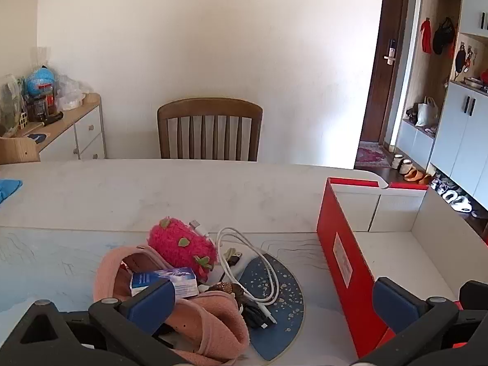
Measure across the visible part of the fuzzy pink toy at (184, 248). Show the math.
True size ~ 9.3 cm
Edge pixels: (153, 227), (212, 267)
Size in the image = sqrt((212 - 153)**2 + (267 - 227)**2) = 71 px
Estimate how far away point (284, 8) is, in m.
1.134
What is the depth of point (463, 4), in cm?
174.5
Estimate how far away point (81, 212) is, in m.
0.520
